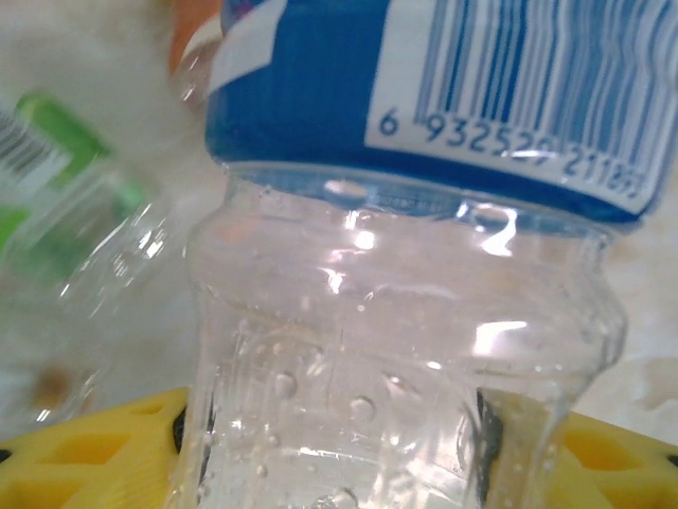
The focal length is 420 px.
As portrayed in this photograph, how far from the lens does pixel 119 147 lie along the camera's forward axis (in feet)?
0.649

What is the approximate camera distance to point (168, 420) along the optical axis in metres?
0.074

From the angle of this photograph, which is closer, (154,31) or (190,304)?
(190,304)

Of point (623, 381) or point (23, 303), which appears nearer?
point (23, 303)

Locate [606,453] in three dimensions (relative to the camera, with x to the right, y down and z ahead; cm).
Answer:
(4.5, 3.2, 6.7)

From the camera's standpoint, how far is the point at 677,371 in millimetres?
232

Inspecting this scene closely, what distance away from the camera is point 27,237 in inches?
5.27

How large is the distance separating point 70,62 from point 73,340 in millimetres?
135

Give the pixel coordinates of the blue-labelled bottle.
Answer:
[404, 309]

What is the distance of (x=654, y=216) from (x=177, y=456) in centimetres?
29.2

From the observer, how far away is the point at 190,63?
16.0 centimetres

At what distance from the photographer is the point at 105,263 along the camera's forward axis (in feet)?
0.603

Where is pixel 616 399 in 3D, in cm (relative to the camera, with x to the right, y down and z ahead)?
(15.2, 7.5, 22.0)

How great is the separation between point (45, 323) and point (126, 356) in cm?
3.6

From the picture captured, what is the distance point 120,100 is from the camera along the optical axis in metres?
0.203

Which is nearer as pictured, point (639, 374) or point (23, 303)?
point (23, 303)

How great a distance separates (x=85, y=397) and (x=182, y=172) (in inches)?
4.22

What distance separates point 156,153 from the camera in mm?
200
